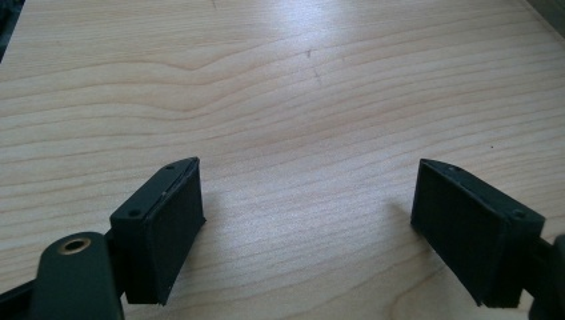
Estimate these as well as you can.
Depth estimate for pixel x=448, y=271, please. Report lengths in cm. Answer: 9.5 cm
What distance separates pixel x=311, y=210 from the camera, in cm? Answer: 10.5 cm
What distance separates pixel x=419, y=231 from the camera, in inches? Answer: 4.0 in
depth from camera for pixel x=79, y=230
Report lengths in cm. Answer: 10.2 cm
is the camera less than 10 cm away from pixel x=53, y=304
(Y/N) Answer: Y
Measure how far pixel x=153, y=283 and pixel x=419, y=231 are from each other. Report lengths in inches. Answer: 3.4 in
